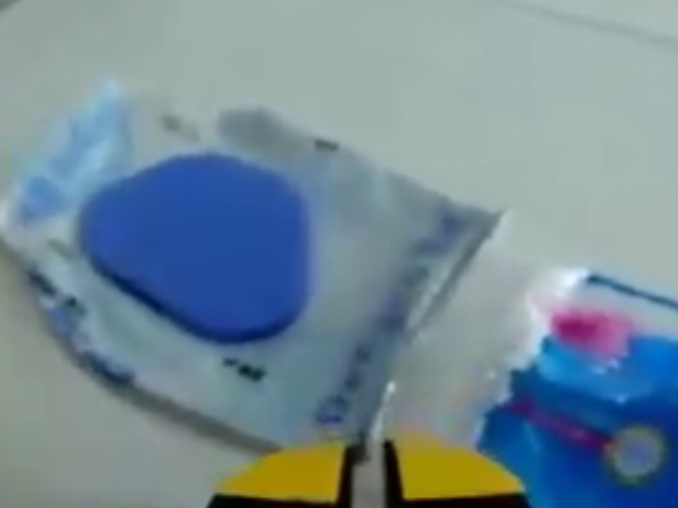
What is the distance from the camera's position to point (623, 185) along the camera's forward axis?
0.657 feet

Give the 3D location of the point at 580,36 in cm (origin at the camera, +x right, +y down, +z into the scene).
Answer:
(14.4, -12.7, 27.7)

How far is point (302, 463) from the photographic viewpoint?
0.332ft

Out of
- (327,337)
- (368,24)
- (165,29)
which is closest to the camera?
(327,337)

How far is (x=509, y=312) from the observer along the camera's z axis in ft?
0.464

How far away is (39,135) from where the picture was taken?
0.933 feet

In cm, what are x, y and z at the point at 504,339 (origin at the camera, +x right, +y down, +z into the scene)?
(4.3, 2.3, 13.4)

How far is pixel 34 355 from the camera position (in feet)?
0.607

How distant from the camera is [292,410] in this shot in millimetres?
152

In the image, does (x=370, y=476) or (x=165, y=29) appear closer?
(x=370, y=476)

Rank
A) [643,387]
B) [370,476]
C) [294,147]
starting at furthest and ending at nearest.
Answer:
[294,147] > [370,476] > [643,387]

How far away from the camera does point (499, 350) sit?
0.133 m

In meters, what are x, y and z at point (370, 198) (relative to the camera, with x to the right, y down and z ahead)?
(0.012, -0.021, 0.197)

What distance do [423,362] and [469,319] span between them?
0.058 ft

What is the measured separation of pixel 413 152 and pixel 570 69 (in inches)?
4.32

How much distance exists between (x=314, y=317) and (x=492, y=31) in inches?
8.43

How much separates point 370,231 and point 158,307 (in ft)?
0.264

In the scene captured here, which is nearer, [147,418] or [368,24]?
[147,418]

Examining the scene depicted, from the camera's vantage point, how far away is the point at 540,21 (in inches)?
11.51

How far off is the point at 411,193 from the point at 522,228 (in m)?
0.045

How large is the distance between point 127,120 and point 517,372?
0.215 m

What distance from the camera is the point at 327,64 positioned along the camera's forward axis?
0.284 m

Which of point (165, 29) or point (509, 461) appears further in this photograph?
point (165, 29)
